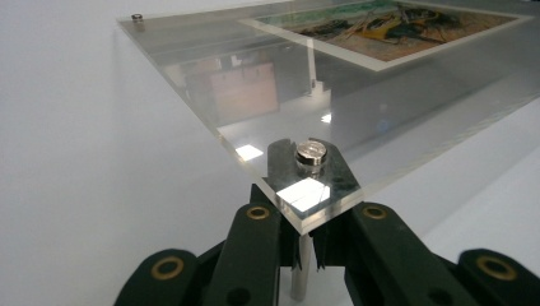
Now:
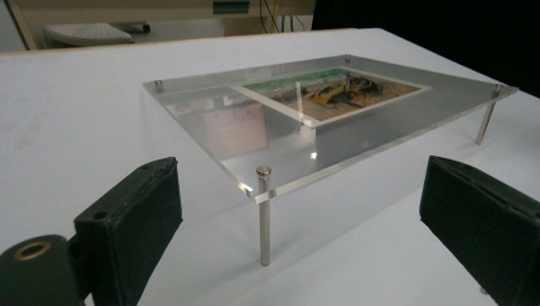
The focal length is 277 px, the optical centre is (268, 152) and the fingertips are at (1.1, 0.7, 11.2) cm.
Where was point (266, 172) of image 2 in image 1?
[318, 157]
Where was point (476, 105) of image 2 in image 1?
out of view
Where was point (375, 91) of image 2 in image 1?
[449, 22]
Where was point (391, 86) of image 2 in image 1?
[470, 16]
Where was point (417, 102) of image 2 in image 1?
[519, 36]
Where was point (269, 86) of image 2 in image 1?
[292, 18]
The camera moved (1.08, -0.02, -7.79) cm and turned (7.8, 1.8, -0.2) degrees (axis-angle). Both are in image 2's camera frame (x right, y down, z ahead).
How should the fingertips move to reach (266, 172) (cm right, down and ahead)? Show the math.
In image 1: (318, 157)
Lens distortion: small
Without the rotation = (318, 157) rotated by (-7.8, -1.8, 0.2) degrees = (310, 195)
Shift in x = 310 − 266 = 44 px
Pixels from centre = 310 − 268 = 42 px
Depth = (focal length × move right − pixels from centre × move ahead) / shift = (277 × 1.08 − 42 × (-7.79)) / 44 = (299.16 − (-327.18)) / 44 = 626.34 / 44 = 14.2 cm
Right of the camera = (x − centre x) × depth / focal length = (266 − 268) × 14.2 / 277 = -0.1 cm
Down from the camera = (y − centre y) × depth / focal length = (172 − 152) × 14.2 / 277 = 1.0 cm
From the fingertips = (right, down, depth) − fingertips = (-0.1, 1.0, 14.2) − (1.1, 0.7, 11.2) = (-1.2, 0.3, 3.0) cm
Between the fingers? no
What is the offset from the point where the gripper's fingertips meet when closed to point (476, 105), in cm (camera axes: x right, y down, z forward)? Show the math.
In image 1: out of view, so can't triangulate
Estimated depth ≈ 25.0 cm
Right of the camera ≈ 19.0 cm
Down from the camera ≈ -4.3 cm
From the fingertips = (right, down, depth) − fingertips = (19.0, -4.3, 25.0) − (1.1, 0.7, 11.2) = (17.9, -5.0, 13.8) cm
Between the fingers? no
